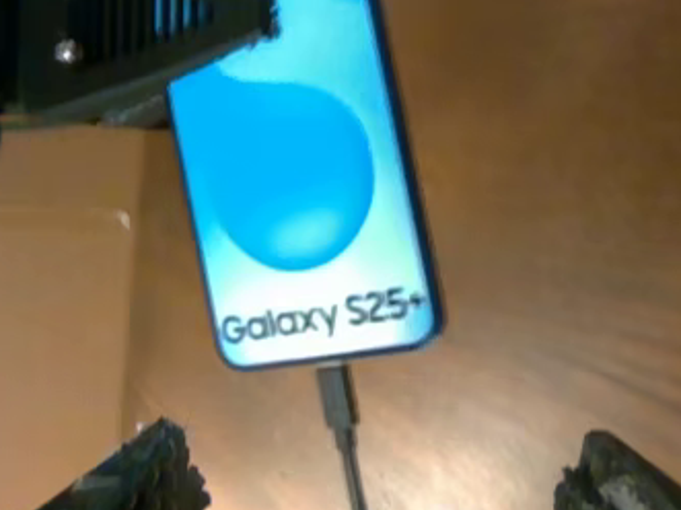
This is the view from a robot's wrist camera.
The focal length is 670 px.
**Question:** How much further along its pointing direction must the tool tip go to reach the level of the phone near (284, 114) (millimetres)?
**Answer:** 116mm

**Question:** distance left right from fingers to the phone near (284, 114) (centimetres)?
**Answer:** left: 3.0cm

